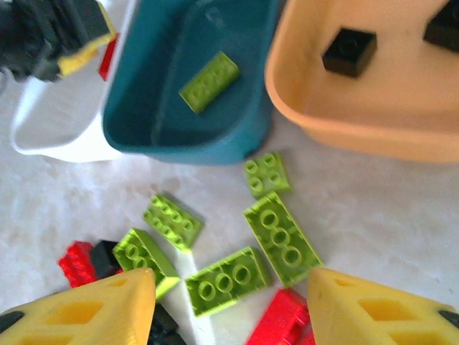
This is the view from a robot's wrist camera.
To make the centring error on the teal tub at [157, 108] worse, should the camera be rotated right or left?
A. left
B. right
B.
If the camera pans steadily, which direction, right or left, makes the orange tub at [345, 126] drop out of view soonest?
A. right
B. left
B.
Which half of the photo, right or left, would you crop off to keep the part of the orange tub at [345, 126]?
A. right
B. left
B.
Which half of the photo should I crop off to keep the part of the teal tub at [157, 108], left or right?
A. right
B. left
A.
